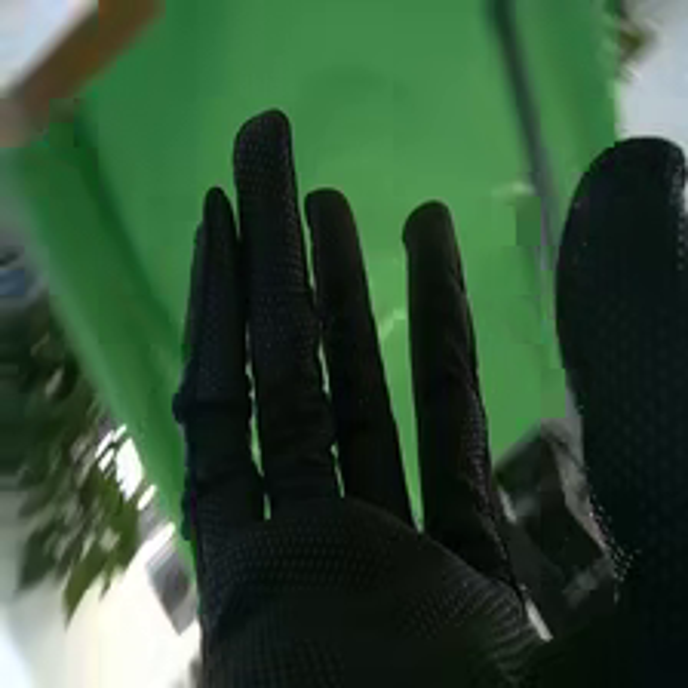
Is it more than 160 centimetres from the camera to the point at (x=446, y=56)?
no
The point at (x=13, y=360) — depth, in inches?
88.0 inches
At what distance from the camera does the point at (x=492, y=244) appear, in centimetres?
140.2 centimetres
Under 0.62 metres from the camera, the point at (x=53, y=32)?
yes
